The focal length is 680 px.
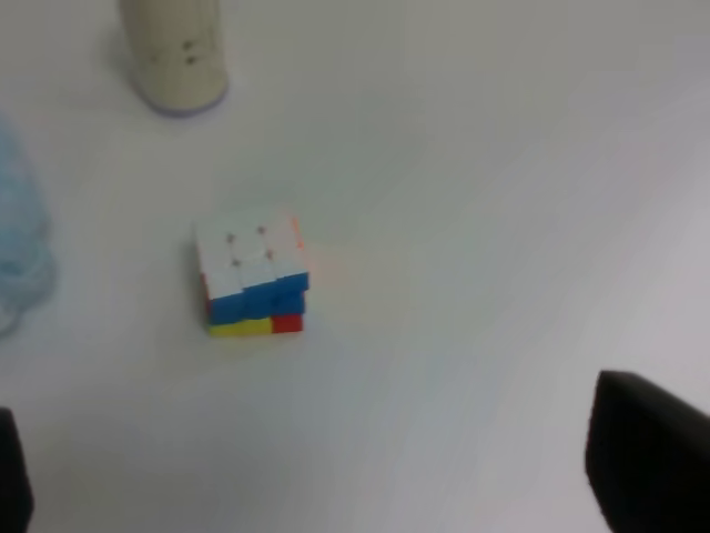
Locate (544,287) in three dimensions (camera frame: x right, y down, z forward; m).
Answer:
(0.124, 0.004, 0.463)

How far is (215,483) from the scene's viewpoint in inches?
15.11

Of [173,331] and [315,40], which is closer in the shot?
[173,331]

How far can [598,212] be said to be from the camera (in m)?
0.50

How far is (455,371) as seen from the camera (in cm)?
42.6

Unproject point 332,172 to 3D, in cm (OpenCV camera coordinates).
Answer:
(-2.3, -8.3, 51.8)

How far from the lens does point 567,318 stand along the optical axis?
0.45m

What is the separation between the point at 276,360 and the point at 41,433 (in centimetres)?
14.1

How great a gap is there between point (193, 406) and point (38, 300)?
0.13 m

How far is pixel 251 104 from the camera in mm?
556

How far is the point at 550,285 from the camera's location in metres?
0.46

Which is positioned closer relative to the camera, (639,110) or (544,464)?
(544,464)

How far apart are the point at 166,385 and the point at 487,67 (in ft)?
1.24

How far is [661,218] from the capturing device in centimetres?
50.0

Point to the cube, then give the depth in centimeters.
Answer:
(253, 272), 40.7 centimeters

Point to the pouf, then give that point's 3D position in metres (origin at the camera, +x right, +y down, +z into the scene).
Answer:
(20,238), at (-0.216, -0.027, 0.435)

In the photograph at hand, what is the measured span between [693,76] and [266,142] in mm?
369

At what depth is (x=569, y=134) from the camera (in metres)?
0.55
